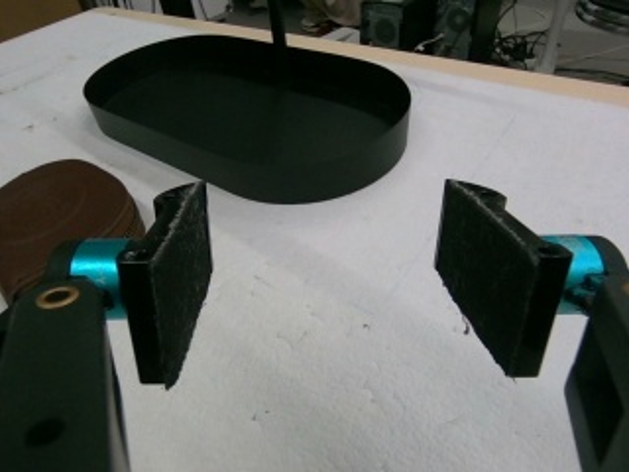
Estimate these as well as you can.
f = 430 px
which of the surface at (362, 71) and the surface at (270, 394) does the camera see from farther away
The surface at (362, 71).
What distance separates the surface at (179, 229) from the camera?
8.9 centimeters.
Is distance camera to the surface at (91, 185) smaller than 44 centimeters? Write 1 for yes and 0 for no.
1
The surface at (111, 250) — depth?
8.2 centimeters.
